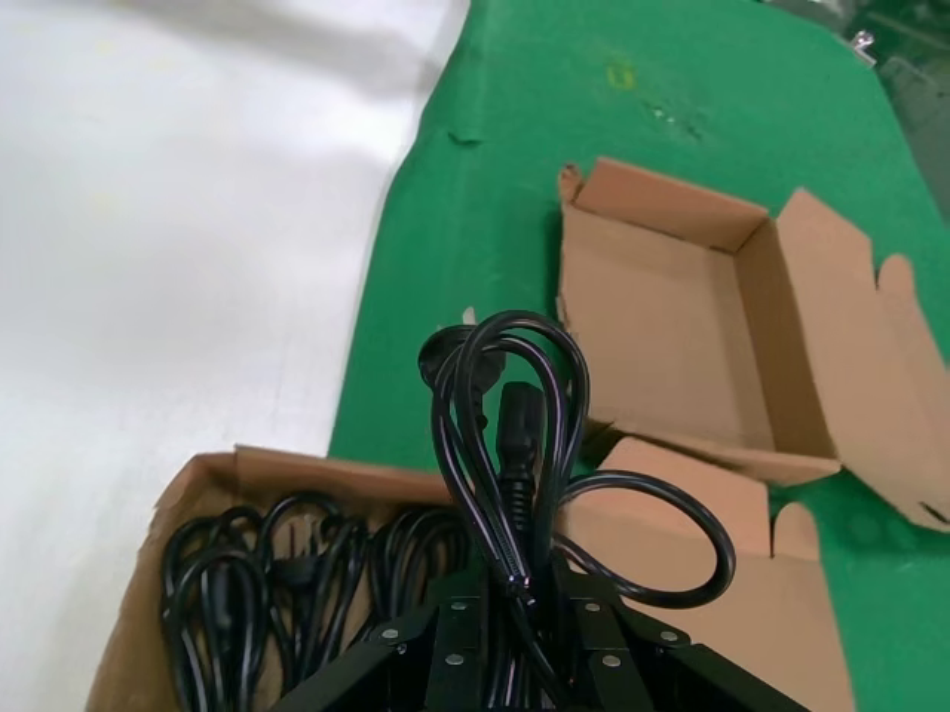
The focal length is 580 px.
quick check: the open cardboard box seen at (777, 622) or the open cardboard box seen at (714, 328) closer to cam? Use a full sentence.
Comparing the open cardboard box seen at (777, 622) and the open cardboard box seen at (714, 328), the smaller distance from the camera belongs to the open cardboard box seen at (777, 622).

